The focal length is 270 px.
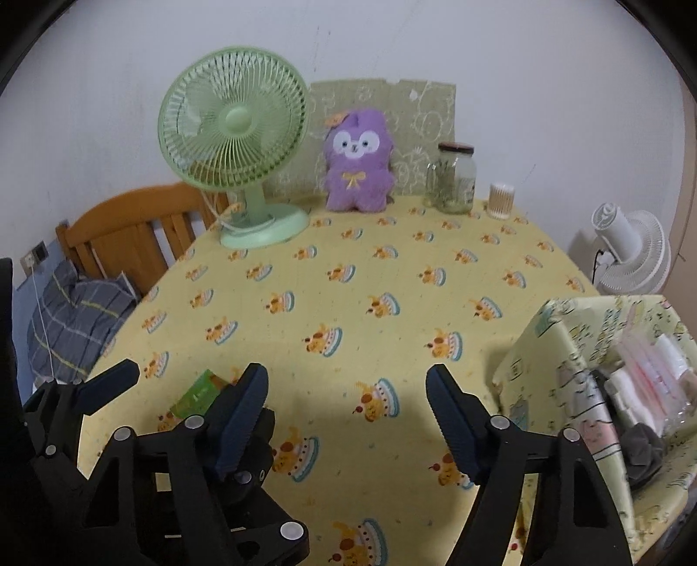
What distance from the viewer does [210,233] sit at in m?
0.493

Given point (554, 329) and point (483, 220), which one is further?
point (483, 220)

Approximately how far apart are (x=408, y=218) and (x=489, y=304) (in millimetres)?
252

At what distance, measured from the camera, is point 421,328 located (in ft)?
0.846

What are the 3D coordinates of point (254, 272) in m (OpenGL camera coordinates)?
(-0.129, 0.037, -0.360)

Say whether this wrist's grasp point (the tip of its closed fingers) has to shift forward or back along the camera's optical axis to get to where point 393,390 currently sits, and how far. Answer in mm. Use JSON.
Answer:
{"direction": "forward", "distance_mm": 77}

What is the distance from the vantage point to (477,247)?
37.7cm

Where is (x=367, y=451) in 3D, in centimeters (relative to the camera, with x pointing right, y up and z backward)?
(1.4, -10.8, -16.7)

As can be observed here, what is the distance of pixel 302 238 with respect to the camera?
0.430m

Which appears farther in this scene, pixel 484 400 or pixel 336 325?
pixel 336 325

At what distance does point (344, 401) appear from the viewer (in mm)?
202

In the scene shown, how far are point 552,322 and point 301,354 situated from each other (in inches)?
8.04

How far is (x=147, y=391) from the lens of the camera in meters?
0.205

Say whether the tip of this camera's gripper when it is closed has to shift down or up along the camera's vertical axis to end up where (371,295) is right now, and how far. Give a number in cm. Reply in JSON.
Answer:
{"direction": "up", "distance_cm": 4.0}

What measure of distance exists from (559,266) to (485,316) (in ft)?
0.712

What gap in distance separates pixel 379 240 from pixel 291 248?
137 mm

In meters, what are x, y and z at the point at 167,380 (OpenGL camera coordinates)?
(-0.180, -0.082, -0.217)

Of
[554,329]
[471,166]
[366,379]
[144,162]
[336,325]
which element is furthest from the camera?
[144,162]

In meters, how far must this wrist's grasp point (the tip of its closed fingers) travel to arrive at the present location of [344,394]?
0.087

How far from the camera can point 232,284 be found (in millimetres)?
339

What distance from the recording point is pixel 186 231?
637 millimetres

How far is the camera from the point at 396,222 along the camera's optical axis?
0.458m

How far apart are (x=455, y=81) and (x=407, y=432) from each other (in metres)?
0.634

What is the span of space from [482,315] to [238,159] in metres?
0.356

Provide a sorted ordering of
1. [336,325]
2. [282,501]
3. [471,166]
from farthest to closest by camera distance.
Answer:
[471,166] → [336,325] → [282,501]

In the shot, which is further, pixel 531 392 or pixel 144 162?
pixel 144 162

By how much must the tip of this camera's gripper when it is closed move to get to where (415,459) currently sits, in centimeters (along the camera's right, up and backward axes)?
(4.7, -7.5, -2.9)
